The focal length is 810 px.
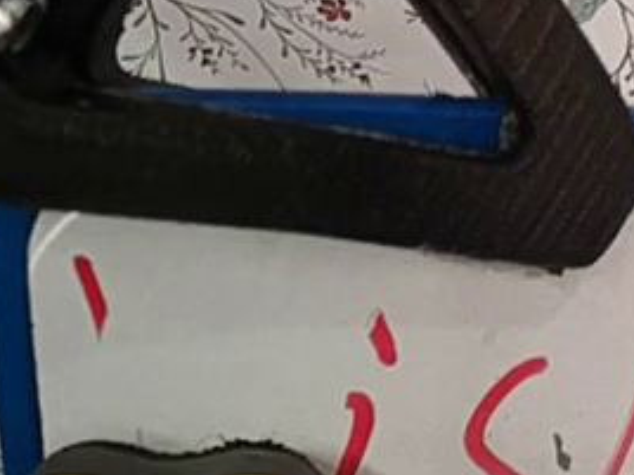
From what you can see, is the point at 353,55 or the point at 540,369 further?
the point at 353,55

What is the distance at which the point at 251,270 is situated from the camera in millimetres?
88

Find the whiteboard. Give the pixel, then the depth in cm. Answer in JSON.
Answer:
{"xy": [538, 329], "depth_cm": 9.1}

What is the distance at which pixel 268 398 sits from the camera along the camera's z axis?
93 mm

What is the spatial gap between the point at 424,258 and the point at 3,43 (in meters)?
0.05

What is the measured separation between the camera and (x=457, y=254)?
8.0 cm

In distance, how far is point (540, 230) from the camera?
0.264ft

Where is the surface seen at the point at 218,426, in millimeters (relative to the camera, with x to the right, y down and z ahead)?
(-11, 23, 94)

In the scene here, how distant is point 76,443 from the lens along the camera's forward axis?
0.294 feet

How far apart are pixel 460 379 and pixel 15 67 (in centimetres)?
6.0

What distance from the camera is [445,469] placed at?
0.10m

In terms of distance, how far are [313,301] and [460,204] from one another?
0.070ft

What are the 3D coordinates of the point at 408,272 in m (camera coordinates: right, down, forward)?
(0.010, 0.004, 0.089)

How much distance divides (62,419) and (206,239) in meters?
0.03

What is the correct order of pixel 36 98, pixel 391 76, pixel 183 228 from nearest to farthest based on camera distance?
pixel 36 98 → pixel 183 228 → pixel 391 76

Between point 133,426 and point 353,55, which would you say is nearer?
point 133,426

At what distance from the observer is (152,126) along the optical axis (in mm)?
69

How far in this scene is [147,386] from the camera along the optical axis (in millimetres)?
93
